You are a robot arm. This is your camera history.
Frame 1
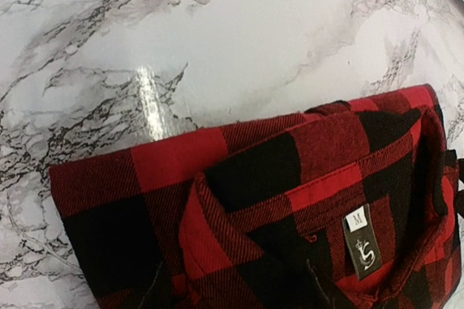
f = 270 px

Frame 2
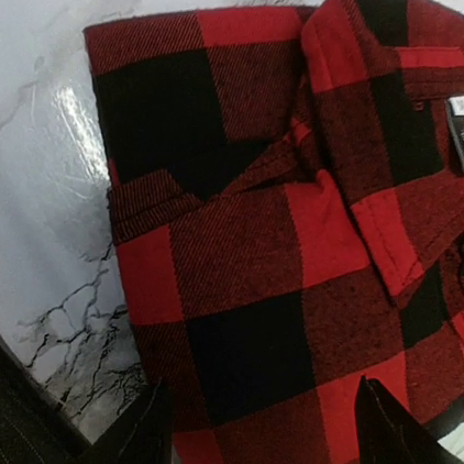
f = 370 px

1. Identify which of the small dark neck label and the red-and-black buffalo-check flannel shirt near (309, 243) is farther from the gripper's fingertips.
the small dark neck label
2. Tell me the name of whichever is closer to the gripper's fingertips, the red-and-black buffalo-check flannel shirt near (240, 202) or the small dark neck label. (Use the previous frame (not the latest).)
the red-and-black buffalo-check flannel shirt
